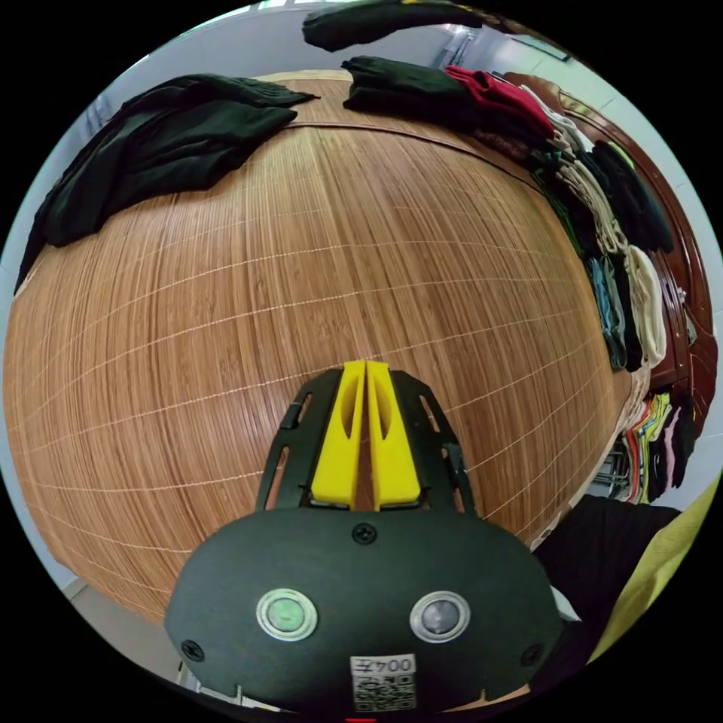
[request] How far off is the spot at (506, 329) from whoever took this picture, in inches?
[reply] Close to 8.8 in.
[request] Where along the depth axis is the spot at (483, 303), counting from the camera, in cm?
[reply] Maybe 22.1 cm.
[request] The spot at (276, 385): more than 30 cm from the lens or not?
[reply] nope
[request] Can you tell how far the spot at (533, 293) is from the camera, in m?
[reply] That's 0.251 m.
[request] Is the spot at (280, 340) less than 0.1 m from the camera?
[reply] nope
